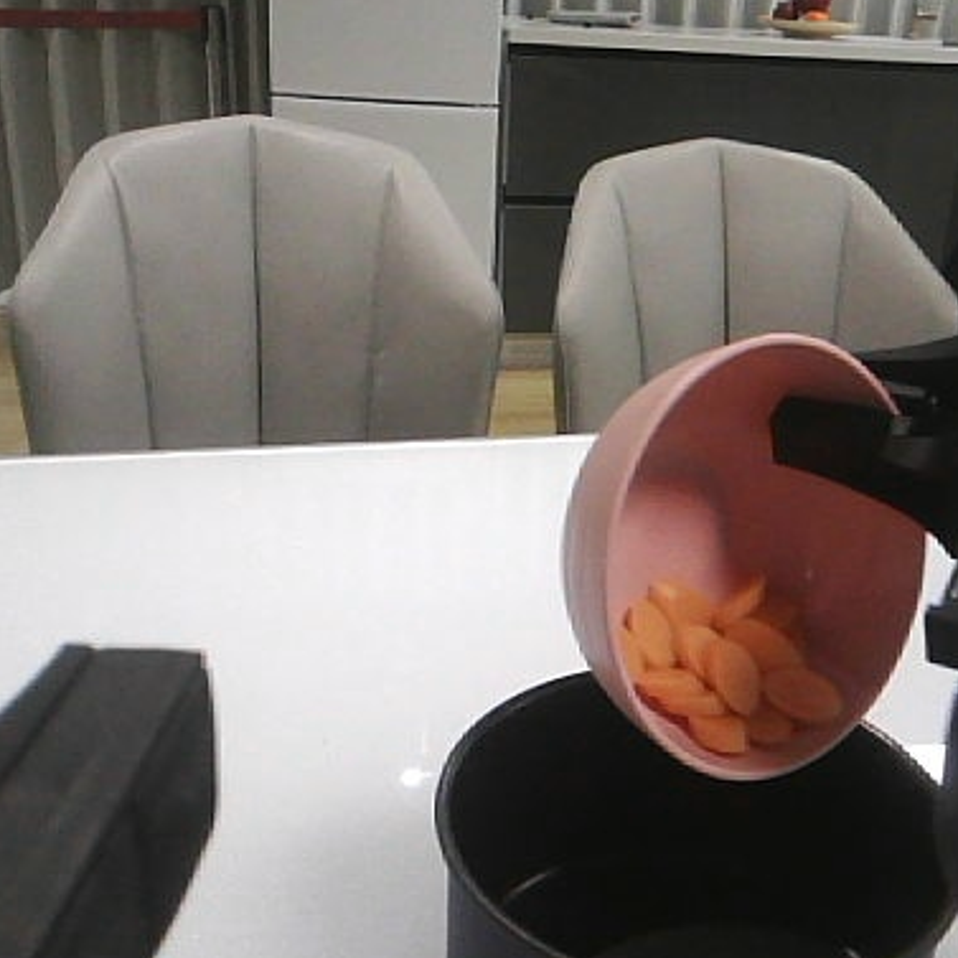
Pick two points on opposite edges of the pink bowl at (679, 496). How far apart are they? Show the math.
Actual size ≈ 12.8 cm
Edges: (694, 357), (792, 765)
Size in the image = sqrt((792 - 694)^2 + (765 - 357)^2) = 420 px
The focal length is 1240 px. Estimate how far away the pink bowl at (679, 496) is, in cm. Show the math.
Distance = focal length * actual size / size in the image = 1240 * 12.8 / 420 = 37.8 cm
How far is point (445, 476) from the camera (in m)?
0.88
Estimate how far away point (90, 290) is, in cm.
123.1
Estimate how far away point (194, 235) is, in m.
1.32
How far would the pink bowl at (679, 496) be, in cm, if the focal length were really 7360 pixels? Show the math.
Distance = focal length * actual size / size in the image = 7360 * 12.8 / 420 = 224.3 cm
